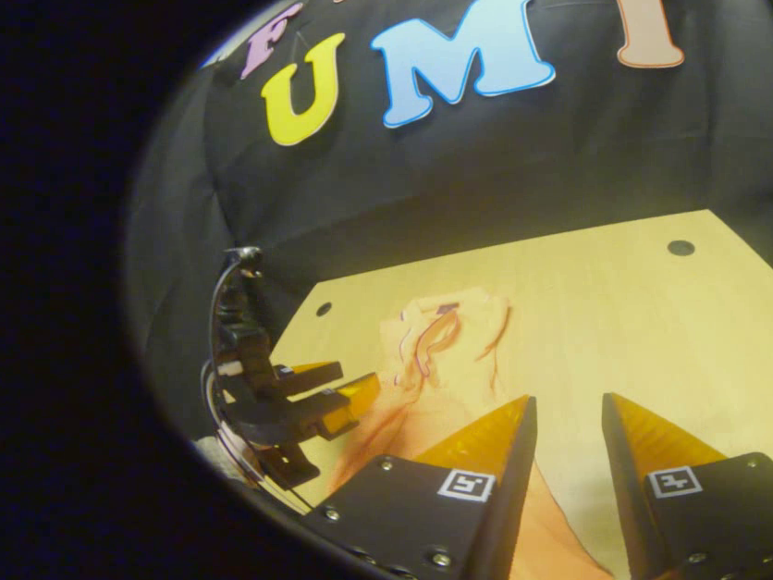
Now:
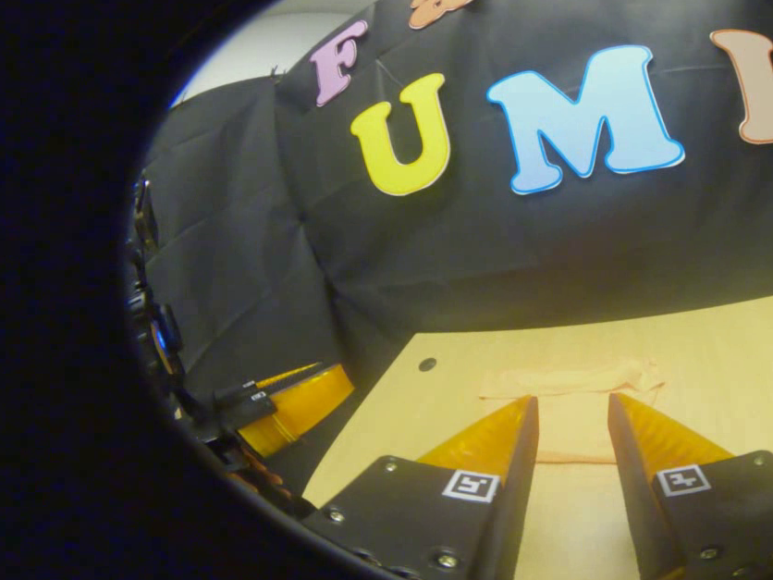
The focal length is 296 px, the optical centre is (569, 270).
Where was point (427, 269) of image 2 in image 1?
[318, 216]
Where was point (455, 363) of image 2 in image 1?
[347, 304]
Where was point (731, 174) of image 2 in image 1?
[610, 95]
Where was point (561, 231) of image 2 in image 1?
[436, 157]
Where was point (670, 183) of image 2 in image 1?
[543, 104]
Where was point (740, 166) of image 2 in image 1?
[618, 88]
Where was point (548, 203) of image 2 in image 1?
[422, 133]
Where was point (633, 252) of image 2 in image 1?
[507, 172]
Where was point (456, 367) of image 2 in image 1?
[348, 308]
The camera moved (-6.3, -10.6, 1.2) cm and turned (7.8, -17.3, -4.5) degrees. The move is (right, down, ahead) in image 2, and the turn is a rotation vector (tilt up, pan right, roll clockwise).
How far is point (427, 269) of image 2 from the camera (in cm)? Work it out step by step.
Match in image 1: (318, 216)
Lens distortion: too large to triangulate
Estimated depth ≈ 69.3 cm
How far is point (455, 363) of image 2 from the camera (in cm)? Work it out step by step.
Match in image 1: (347, 304)
Lens distortion: too large to triangulate
Estimated depth ≈ 63.2 cm
